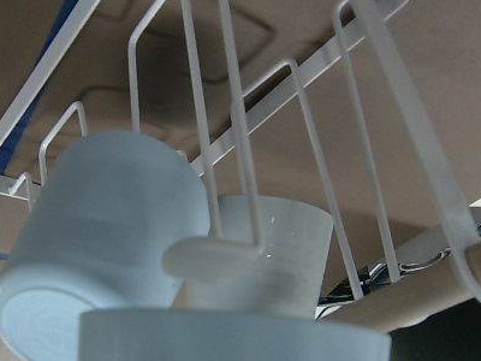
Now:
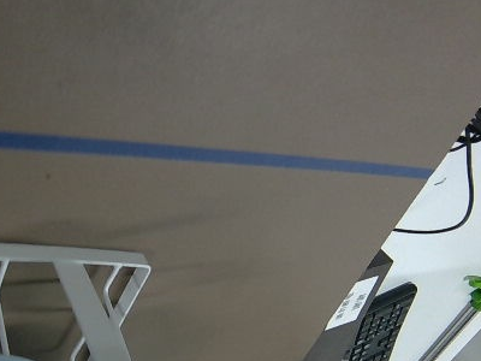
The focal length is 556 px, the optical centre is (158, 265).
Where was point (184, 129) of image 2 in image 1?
out of view
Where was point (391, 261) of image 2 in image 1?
out of view
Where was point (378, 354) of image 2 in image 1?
hidden
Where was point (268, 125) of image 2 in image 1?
out of view
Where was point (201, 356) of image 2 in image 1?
[348, 174]
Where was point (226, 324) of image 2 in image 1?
[403, 142]
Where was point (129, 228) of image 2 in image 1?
out of view
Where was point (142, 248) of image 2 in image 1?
out of view
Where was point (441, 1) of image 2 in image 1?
out of view
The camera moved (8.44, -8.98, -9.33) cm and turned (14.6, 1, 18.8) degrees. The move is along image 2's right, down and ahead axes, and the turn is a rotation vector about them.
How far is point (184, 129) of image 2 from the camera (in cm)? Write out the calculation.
In image 1: out of view, so can't triangulate
Depth ≈ 33.3 cm
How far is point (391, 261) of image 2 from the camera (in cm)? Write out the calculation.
In image 1: out of view, so can't triangulate
Depth ≈ 63.9 cm
